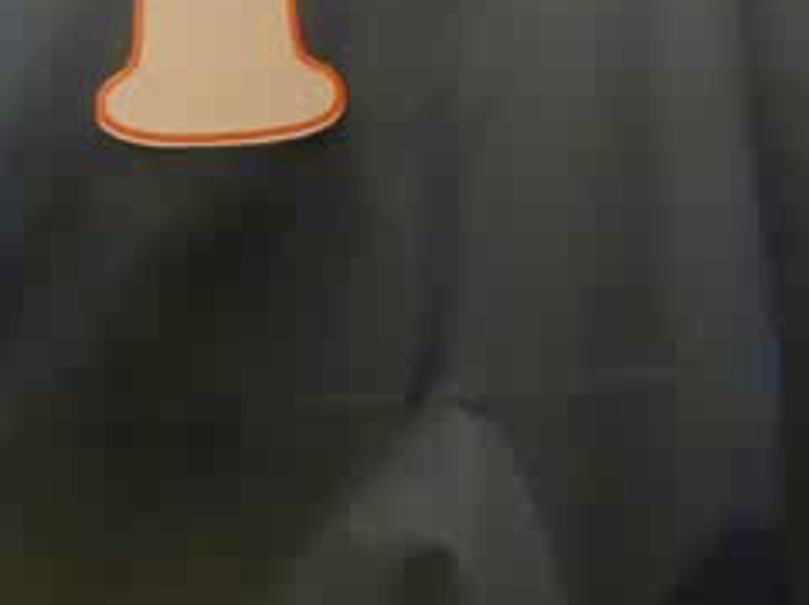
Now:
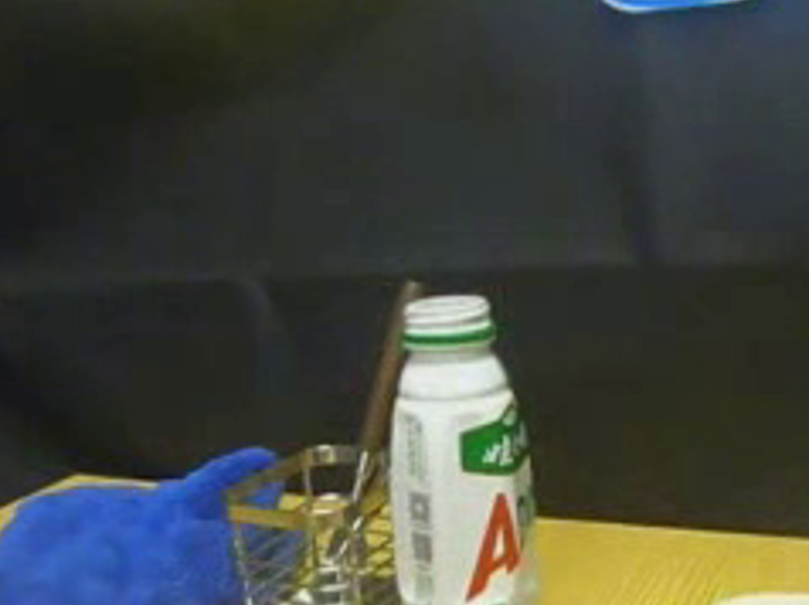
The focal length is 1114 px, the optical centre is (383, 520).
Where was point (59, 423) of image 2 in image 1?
out of view
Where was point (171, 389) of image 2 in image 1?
out of view
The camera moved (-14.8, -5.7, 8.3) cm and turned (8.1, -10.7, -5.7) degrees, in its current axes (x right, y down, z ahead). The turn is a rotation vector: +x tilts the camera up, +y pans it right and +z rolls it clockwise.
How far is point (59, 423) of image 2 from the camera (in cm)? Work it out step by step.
In image 1: out of view, so can't triangulate
Depth: about 96.4 cm
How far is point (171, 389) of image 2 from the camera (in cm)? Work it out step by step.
In image 1: out of view, so can't triangulate
Depth: about 88.2 cm
